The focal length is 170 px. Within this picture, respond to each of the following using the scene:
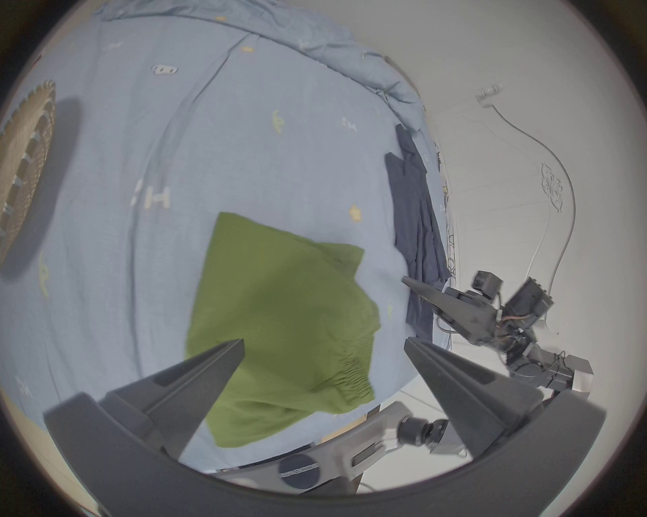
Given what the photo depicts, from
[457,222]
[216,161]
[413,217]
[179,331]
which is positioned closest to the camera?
[179,331]

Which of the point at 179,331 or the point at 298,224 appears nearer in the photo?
the point at 179,331

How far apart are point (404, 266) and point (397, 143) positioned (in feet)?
1.41

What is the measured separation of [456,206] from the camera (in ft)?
2.42

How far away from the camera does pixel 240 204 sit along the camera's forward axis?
0.21 metres

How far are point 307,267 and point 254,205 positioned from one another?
111 millimetres

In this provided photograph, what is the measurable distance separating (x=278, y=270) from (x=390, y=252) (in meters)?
0.29

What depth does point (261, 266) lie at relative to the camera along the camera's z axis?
0.641 ft

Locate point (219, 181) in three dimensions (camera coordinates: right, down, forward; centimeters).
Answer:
(-13.4, -10.0, 19.6)

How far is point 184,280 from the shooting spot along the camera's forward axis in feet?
0.54

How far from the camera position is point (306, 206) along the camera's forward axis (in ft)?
0.90

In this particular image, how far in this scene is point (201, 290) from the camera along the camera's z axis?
0.17 metres

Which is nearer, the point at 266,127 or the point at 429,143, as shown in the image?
the point at 266,127

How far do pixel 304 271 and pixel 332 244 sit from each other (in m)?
0.07

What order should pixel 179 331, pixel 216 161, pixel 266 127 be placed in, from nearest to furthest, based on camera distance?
pixel 179 331 < pixel 216 161 < pixel 266 127

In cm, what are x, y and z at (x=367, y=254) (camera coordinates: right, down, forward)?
(9.1, -0.8, 35.2)

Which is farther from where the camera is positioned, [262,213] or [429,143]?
[429,143]

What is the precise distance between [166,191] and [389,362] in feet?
1.77

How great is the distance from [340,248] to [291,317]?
13.6 centimetres

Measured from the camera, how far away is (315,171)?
0.957 ft

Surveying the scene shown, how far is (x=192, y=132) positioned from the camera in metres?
0.17

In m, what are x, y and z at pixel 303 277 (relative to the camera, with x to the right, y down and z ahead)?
(-0.026, 0.025, 0.230)

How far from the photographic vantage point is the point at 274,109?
24.8 cm
